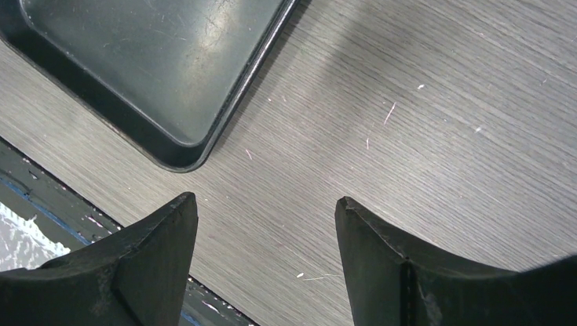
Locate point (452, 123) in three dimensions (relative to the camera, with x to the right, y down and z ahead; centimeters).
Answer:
(10.3, -2.5, 21.8)

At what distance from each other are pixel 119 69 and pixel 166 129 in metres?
0.065

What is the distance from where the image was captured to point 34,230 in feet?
1.423

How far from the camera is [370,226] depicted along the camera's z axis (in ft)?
0.348

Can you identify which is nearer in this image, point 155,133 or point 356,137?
point 356,137

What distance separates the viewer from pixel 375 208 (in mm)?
260

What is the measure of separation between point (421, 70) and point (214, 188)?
0.632ft

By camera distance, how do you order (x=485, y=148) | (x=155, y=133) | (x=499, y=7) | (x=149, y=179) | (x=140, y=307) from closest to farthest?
(x=140, y=307) < (x=499, y=7) < (x=485, y=148) < (x=155, y=133) < (x=149, y=179)

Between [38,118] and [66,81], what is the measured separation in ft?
0.328

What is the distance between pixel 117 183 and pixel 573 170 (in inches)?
14.78

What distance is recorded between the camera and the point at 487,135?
215 mm

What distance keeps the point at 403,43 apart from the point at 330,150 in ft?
0.285

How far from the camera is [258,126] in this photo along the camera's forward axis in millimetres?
264

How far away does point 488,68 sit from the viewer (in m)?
0.199

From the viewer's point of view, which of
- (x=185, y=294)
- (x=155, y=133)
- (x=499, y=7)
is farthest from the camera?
(x=185, y=294)

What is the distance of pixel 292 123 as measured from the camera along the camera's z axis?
9.99 inches

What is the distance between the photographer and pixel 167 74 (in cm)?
27.1

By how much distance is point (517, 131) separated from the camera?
20.8cm

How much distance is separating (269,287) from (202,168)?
0.136 metres

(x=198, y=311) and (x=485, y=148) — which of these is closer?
(x=485, y=148)

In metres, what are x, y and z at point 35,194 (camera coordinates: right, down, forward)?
(-0.315, 0.040, 0.404)

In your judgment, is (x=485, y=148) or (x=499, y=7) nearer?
(x=499, y=7)

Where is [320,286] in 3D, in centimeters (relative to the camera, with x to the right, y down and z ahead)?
(2.9, 11.3, 31.2)
